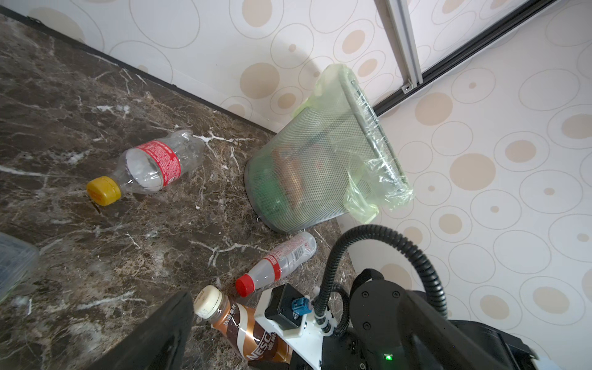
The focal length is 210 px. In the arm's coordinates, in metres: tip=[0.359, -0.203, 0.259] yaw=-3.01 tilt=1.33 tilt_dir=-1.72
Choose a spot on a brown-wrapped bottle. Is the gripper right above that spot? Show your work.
Brown-wrapped bottle: pixel (231, 318)
Going straight down, the gripper lands at: (109, 352)
Gap right in the image ~ 0.094 m
Gap up in the image ~ 0.034 m
Image right, in the arm's axes = (cos(yaw), sin(yaw)) = (cos(-3.01), sin(-3.01)) = (-0.991, -0.131)
Image up, in the arm's axes = (-sin(yaw), cos(yaw)) = (0.131, -0.991)
Move = gap right * image right + gap up * image up = 0.094 * (-0.991, -0.131) + 0.034 * (0.131, -0.991) = (-0.089, -0.046) m
Target = tip + move = (0.359, -0.203) + (-0.089, -0.046) = (0.270, -0.249) m
Distance to move = sqrt((-0.089)**2 + (-0.046)**2) = 0.100 m
Lined up (within 0.02 m)? 0.100 >= 0.02, so no
